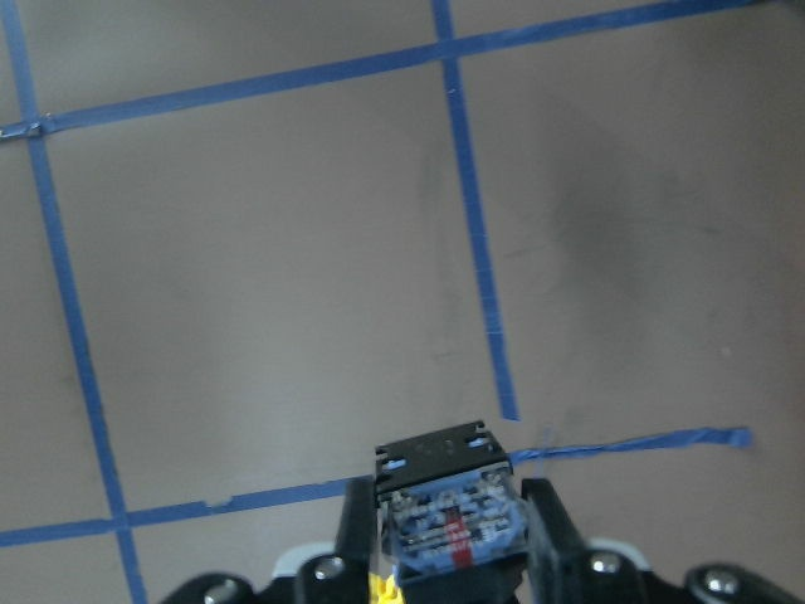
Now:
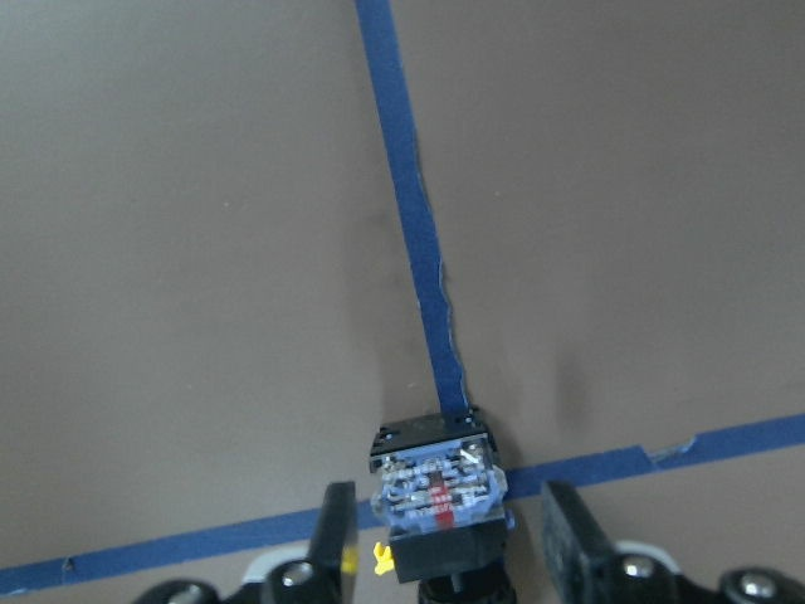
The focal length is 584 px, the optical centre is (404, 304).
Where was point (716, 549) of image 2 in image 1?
[243, 555]
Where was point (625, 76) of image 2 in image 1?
[189, 316]
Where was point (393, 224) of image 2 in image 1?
[76, 382]
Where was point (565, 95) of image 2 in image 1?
[159, 323]
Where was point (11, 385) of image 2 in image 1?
out of view
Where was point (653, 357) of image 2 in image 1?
[207, 455]
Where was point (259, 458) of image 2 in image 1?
[8, 498]
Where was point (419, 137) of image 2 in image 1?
[88, 340]
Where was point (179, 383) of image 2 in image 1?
out of view
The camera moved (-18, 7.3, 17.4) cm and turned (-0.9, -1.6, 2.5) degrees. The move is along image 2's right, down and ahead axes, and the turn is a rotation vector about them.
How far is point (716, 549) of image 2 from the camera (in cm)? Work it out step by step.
In image 1: (243, 555)
Lens distortion: small
Without the rotation = (243, 555) rotated by (0.9, 1.6, -2.5) degrees = (272, 549)
Parallax in x = 272 - 716 = -444 px
Pixels from centre = 272 - 404 = -132 px
Depth = (focal length × move right - pixels from centre × move ahead) / parallax = (584 × (-18) - (-132) × 17.4) / (-444) = (-10512 - (-2296.8)) / (-444) = -8215.2 / (-444) = 18.5 cm
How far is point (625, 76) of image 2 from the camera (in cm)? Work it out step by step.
In image 1: (189, 316)
Lens distortion: small
Without the rotation = (189, 316) rotated by (0.9, 1.6, -2.5) degrees = (208, 316)
Parallax in x = 208 - 625 = -417 px
Pixels from centre = 208 - 404 = -196 px
Depth = (focal length × move right - pixels from centre × move ahead) / parallax = (584 × (-18) - (-196) × 17.4) / (-417) = (-10512 - (-3410.4)) / (-417) = -7101.6 / (-417) = 17.0 cm
